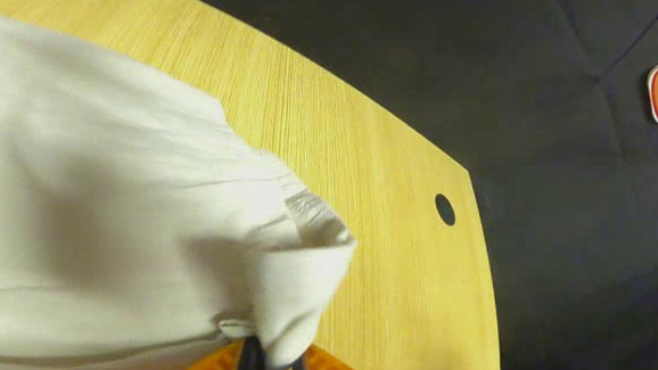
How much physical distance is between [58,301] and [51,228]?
0.110 feet

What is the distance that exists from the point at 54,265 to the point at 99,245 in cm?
2.2

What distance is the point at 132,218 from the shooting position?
0.461ft

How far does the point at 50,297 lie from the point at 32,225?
3.3 centimetres

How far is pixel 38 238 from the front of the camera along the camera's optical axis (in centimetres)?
10.7

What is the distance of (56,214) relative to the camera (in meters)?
0.116

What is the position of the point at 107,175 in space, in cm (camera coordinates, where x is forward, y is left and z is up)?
(14.1, 9.8, 0.6)

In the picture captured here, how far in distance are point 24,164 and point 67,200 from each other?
1.15 inches

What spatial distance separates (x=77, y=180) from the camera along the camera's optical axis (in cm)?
13.0

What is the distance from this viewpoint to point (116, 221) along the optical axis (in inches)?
5.31

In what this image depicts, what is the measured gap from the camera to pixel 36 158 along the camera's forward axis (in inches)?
4.76

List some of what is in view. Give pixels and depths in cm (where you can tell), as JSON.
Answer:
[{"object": "white trousers", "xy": [31, 218], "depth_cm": 10.8}, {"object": "wooden table", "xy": [347, 126]}]

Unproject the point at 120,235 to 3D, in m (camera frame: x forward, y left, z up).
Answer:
(0.133, 0.087, -0.023)

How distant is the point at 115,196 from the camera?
13.9cm

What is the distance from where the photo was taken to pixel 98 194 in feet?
0.440
